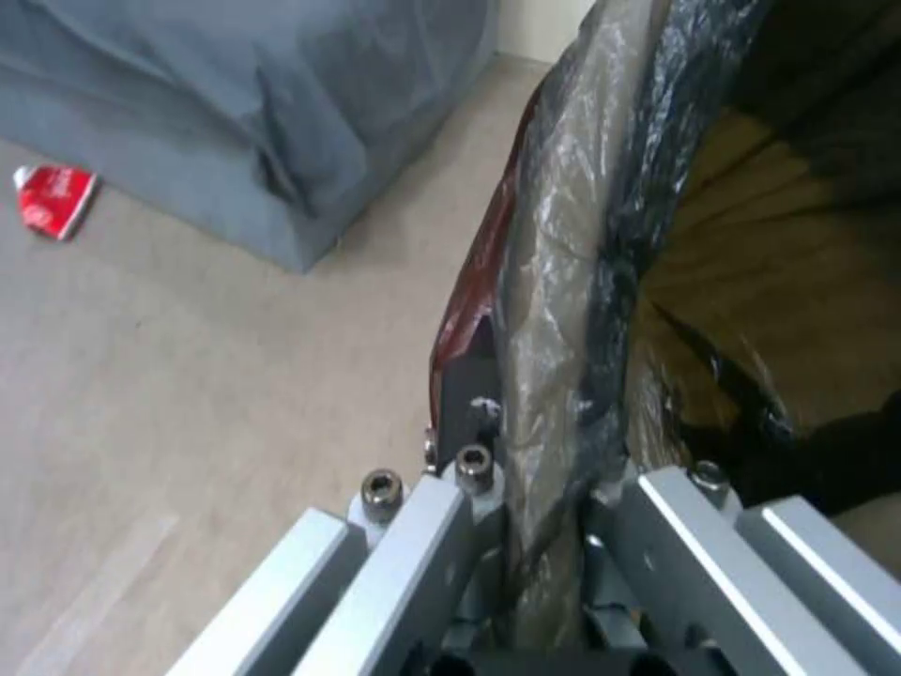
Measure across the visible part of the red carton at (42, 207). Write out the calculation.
Actual span ≈ 13.1 cm
Edges: (32, 230), (62, 165)
Span in pixels = sqrt((62 - 32)^2 + (230 - 165)^2) = 72 px
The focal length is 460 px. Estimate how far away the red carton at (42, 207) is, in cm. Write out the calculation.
Depth = focal length * actual span / span in pixels = 460 * 13.1 / 72 = 83.7 cm
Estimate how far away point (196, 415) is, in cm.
60.8
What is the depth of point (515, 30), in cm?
117.1
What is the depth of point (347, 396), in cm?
61.9
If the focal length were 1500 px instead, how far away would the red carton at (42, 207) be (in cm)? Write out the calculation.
Depth = focal length * actual span / span in pixels = 1500 * 13.1 / 72 = 272.9 cm
